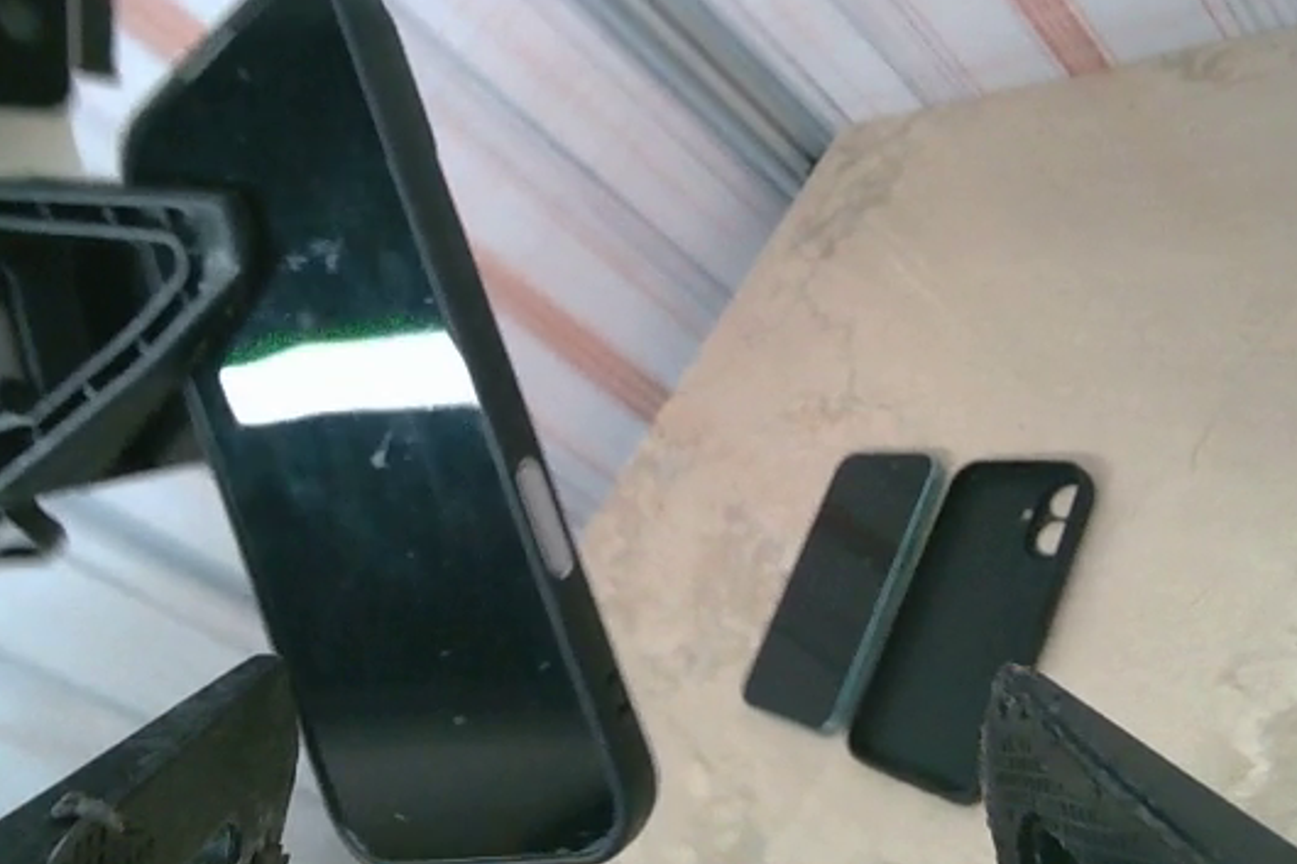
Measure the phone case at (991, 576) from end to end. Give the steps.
Real span ≈ 15.1 cm
Endpoints: (907, 779), (1040, 461)
Apparent span = sqrt((1040 - 907)^2 + (779 - 461)^2) = 345 px
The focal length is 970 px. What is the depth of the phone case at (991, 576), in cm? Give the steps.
Depth = focal length * real span / apparent span = 970 * 15.1 / 345 = 42.5 cm
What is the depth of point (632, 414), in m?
0.820
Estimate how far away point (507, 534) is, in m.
0.145
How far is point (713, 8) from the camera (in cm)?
76.0
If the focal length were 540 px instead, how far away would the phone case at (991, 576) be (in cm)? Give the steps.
Depth = focal length * real span / apparent span = 540 * 15.1 / 345 = 23.6 cm
